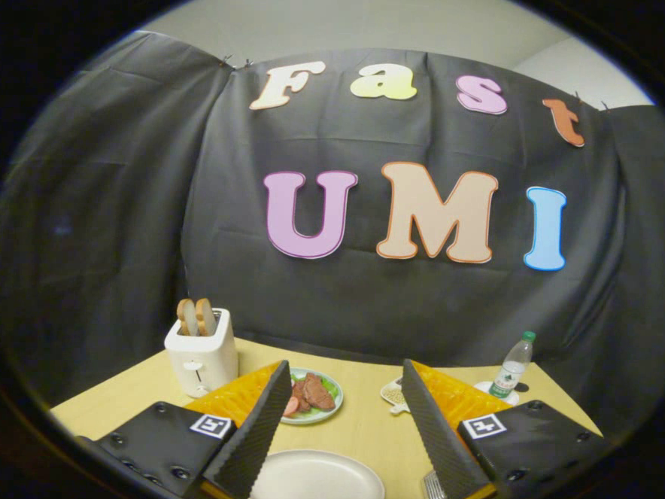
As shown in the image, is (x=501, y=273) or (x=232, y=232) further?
(x=232, y=232)

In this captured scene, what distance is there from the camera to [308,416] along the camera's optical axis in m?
0.373

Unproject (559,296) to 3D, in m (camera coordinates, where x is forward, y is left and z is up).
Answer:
(0.563, -0.775, -0.170)

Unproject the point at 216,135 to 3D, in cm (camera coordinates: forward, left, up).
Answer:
(76.9, 45.0, 50.3)

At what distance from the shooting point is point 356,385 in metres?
0.520

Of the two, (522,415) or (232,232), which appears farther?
(232,232)

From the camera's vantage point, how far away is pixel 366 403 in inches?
17.48

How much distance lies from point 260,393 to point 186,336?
1.328 feet

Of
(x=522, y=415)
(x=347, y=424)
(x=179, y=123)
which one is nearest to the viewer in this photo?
(x=522, y=415)

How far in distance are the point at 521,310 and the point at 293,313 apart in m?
0.755

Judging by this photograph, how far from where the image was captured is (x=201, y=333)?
0.441m

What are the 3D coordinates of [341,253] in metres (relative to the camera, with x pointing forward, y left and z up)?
(0.714, -0.027, -0.012)

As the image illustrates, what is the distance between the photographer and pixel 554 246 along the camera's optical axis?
0.571 metres

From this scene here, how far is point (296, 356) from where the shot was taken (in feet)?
2.151

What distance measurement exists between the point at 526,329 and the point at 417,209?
0.599m

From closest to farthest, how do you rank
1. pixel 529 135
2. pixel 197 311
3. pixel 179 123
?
pixel 197 311 < pixel 529 135 < pixel 179 123

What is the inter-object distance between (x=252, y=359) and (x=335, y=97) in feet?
3.190

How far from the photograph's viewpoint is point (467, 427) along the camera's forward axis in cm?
5.4

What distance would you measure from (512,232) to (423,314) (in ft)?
1.342

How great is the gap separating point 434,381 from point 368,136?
29.38 inches

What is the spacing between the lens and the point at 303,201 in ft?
2.387

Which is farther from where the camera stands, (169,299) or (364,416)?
(169,299)

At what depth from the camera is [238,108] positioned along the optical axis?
0.747 m
